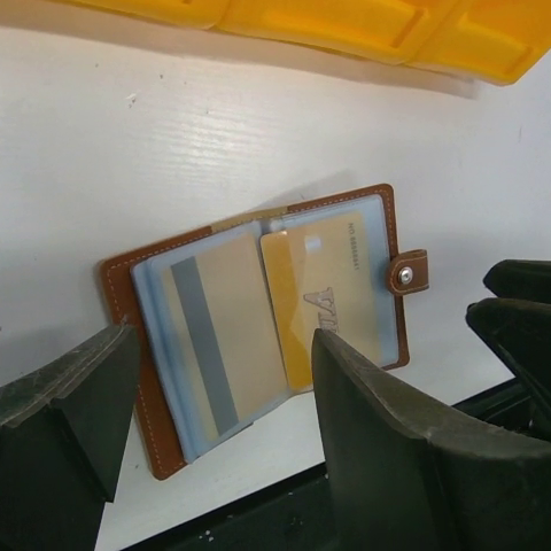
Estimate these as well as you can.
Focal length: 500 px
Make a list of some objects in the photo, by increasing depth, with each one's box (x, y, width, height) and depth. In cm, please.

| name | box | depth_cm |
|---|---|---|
| yellow bank card | [261, 212, 120, 179] | 25.6 |
| brown leather card holder | [99, 184, 329, 296] | 26.0 |

